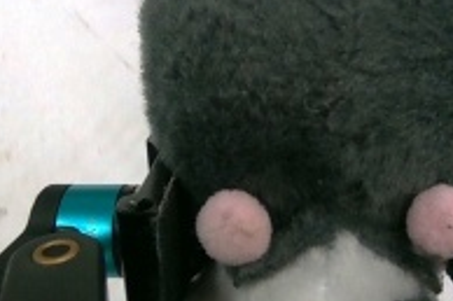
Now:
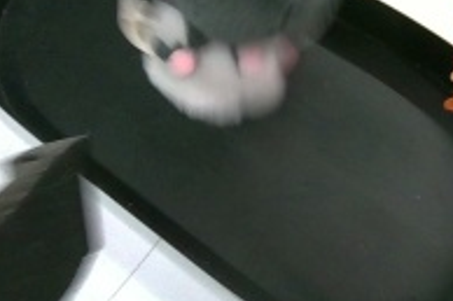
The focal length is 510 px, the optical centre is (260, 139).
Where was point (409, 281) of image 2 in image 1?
out of view
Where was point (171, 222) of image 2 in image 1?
hidden
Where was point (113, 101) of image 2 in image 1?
out of view
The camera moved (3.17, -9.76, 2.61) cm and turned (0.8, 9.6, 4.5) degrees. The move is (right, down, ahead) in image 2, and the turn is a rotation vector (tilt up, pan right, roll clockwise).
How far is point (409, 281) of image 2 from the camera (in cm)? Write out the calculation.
Same point in image 1: out of view, so can't triangulate
Depth by eye ≈ 22.9 cm
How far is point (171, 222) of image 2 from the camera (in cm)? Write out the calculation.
Same point in image 1: hidden, so can't triangulate
Depth by eye ≈ 24.1 cm
